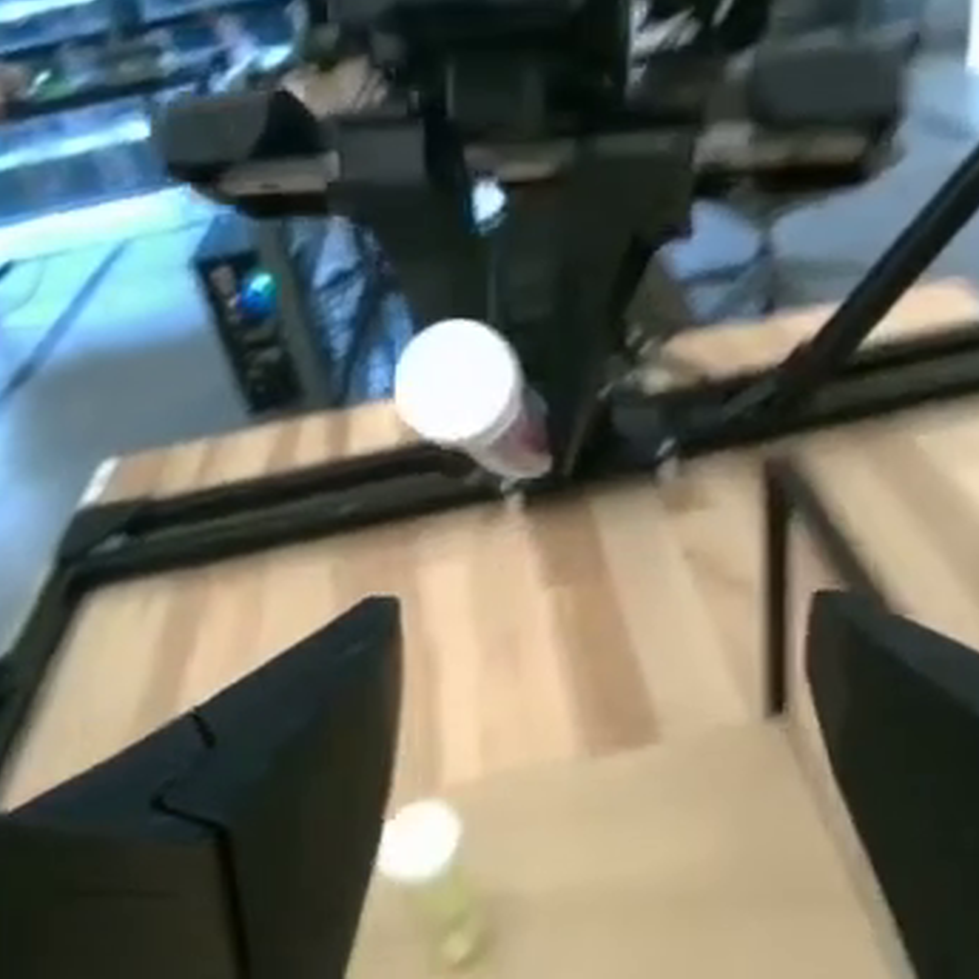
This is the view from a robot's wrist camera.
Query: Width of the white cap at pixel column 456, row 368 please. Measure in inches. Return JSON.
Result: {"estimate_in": 1.0}
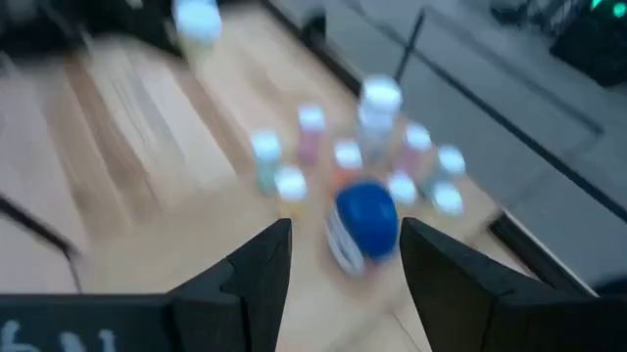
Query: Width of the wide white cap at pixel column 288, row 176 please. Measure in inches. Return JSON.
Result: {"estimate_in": 1.0}
